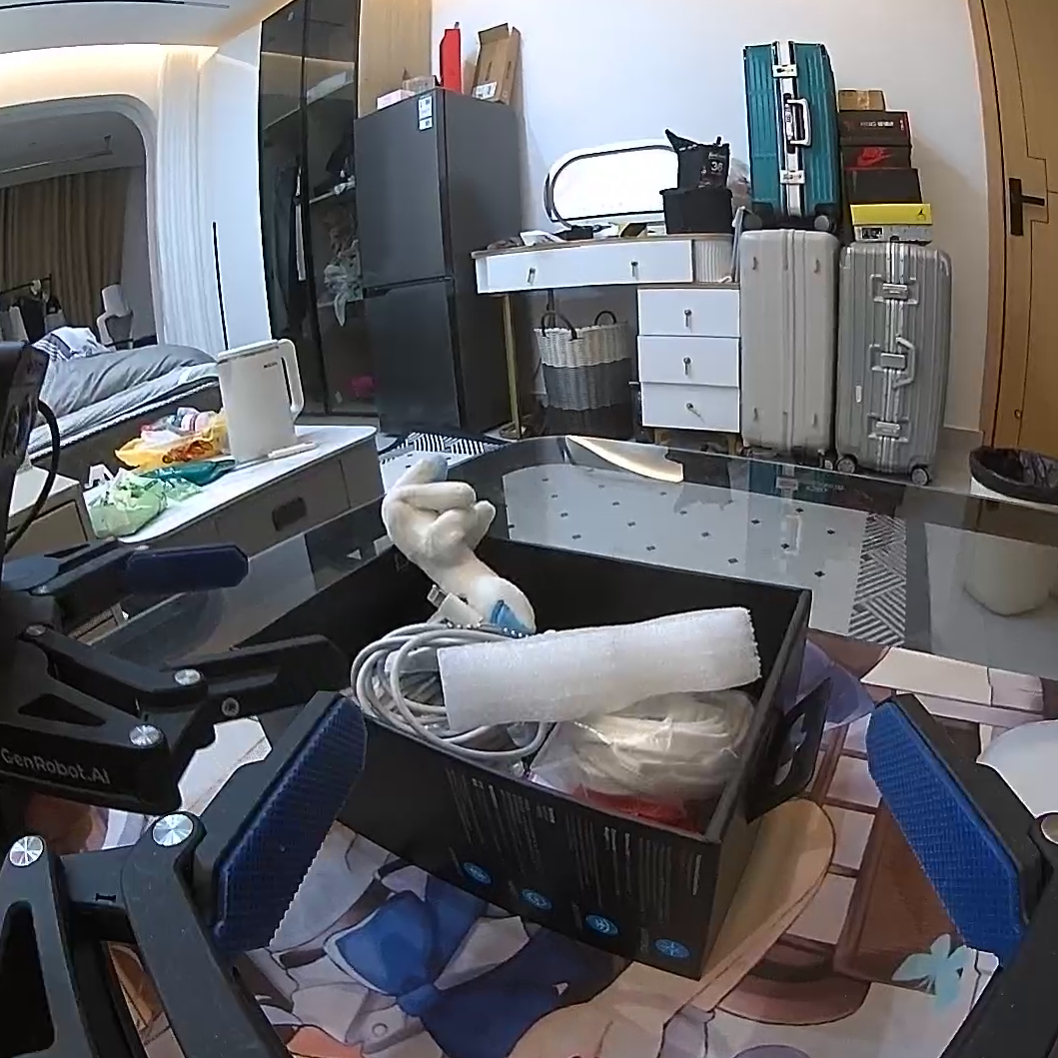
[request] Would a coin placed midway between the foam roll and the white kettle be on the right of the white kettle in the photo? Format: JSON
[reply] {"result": "yes"}
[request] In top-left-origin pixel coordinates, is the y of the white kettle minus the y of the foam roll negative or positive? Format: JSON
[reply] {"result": "negative"}
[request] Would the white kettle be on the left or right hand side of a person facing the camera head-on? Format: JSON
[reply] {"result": "right"}
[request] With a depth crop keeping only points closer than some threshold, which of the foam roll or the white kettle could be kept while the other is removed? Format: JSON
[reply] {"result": "the foam roll"}
